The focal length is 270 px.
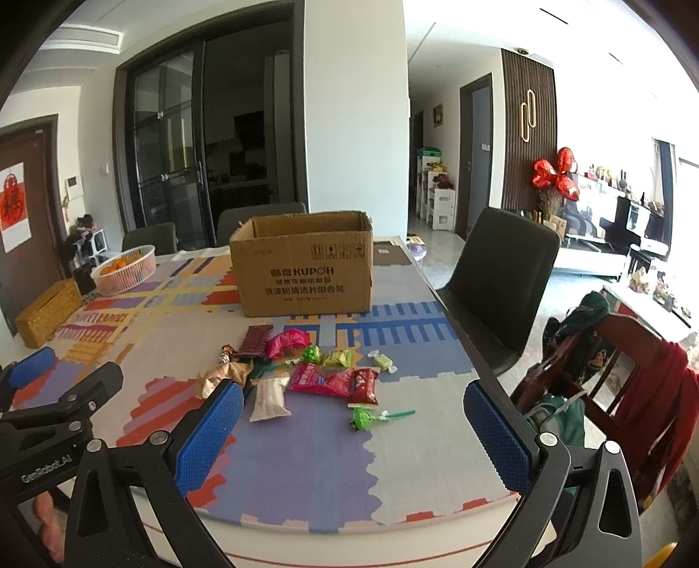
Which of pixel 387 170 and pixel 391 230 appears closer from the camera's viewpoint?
pixel 387 170

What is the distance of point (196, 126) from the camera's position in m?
1.308

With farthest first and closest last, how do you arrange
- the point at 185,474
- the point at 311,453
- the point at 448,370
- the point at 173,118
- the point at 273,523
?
the point at 173,118 → the point at 448,370 → the point at 311,453 → the point at 273,523 → the point at 185,474

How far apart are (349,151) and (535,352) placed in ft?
5.553

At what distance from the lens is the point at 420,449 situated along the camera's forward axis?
0.248m

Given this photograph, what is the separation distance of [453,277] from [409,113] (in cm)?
104.9

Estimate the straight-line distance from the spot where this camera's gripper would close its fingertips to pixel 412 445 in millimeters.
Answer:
182

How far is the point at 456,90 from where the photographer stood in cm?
267.5

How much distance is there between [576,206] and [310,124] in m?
2.896

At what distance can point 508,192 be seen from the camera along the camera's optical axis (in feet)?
7.130

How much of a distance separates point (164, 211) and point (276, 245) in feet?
6.290

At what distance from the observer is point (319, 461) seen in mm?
239

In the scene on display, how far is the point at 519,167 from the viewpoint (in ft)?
6.635

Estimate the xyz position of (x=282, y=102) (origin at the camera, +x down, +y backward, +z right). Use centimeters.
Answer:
(-125.6, -132.2, -44.7)

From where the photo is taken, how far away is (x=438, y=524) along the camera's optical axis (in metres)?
0.166

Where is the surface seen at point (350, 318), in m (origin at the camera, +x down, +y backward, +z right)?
(0.031, -0.469, -0.005)

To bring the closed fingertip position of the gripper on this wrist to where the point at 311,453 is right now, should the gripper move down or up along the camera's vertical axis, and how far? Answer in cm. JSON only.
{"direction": "down", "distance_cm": 12.3}

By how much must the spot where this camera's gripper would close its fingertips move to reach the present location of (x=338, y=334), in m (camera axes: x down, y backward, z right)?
(0.017, -0.304, -0.025)

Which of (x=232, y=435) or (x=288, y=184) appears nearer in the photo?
(x=232, y=435)

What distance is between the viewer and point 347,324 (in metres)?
0.454

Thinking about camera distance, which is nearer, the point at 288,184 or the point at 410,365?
the point at 410,365

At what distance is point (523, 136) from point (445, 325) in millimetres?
2554

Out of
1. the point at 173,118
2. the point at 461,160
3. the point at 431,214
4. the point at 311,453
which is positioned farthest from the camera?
the point at 431,214

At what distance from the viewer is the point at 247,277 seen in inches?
16.88

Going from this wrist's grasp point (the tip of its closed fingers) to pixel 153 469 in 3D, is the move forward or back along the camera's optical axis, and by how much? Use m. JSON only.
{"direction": "back", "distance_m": 0.083}

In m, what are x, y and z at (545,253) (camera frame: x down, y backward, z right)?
(-0.131, -0.592, 0.523)

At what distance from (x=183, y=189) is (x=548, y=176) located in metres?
3.161
